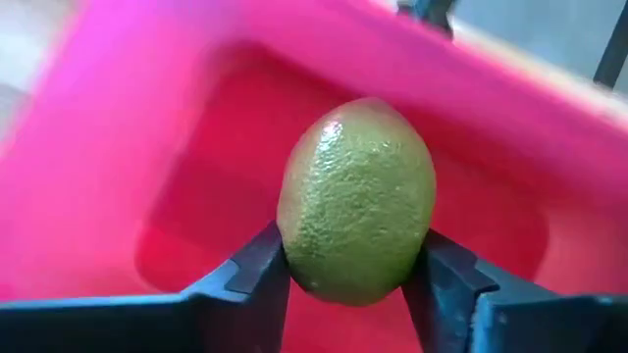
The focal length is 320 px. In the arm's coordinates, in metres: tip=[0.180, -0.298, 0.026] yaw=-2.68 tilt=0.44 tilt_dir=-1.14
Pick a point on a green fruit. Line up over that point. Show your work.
Green fruit: at (357, 200)
Spot straight below the gripper: (351, 230)
Error right in the image ~ -0.002 m
Error up in the image ~ 0.010 m
Image right, in the arm's axes = (cos(yaw), sin(yaw)) = (cos(-2.68), sin(-2.68)) = (-0.895, -0.445)
Image up, in the arm's axes = (-sin(yaw), cos(yaw)) = (0.445, -0.895)
Move = error right * image right + error up * image up = -0.002 * (-0.895, -0.445) + 0.010 * (0.445, -0.895) = (0.006, -0.008) m
New position = tip + move = (0.180, -0.298) + (0.006, -0.008) = (0.186, -0.306) m
Length of the move = sqrt(0.006**2 + (-0.008)**2) = 0.010 m
Lined up before moving (within 0.02 m)? 0.010 < 0.02, so yes
